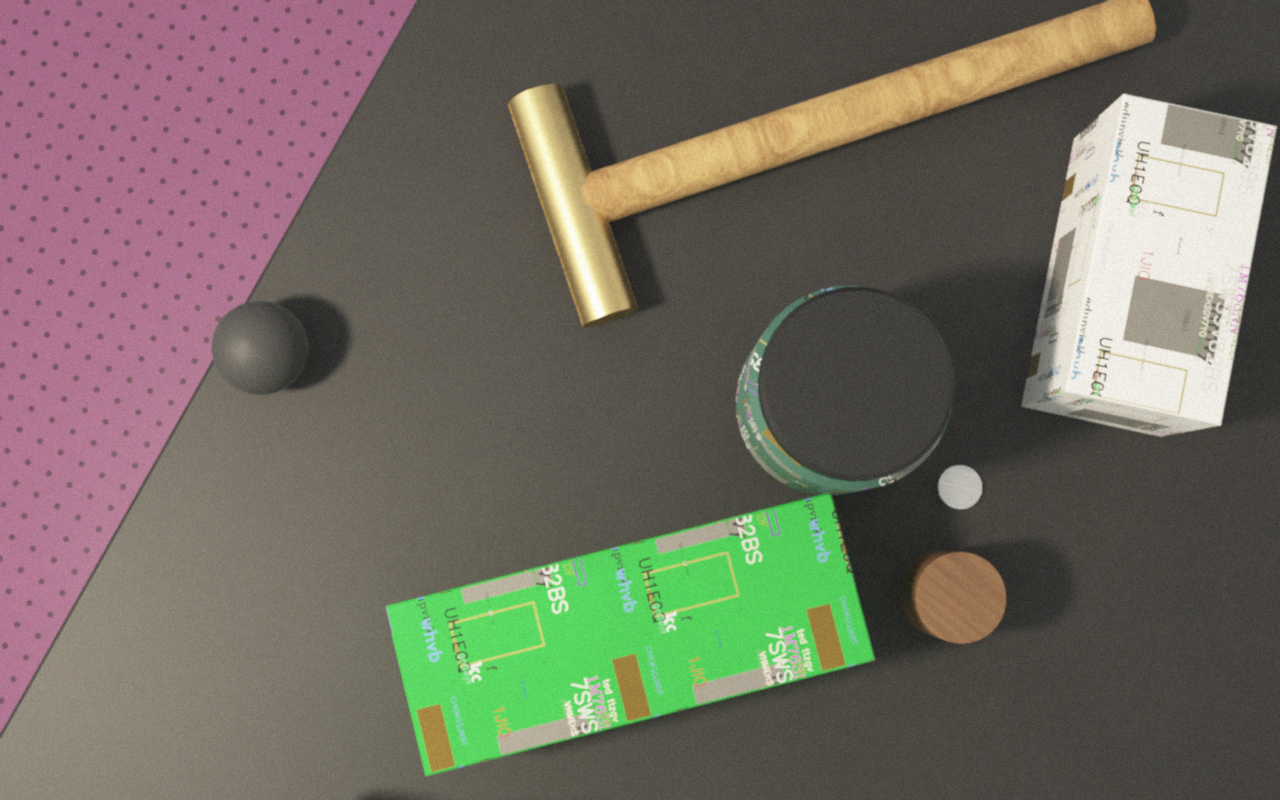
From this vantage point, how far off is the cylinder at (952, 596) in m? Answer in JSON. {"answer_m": 0.670}
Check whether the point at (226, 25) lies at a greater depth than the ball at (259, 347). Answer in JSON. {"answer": true}
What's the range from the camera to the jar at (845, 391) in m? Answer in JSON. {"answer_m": 0.615}
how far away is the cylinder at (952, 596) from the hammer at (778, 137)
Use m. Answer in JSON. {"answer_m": 0.221}
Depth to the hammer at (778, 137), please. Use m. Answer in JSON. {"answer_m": 0.706}
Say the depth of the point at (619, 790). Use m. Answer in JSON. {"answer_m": 0.706}
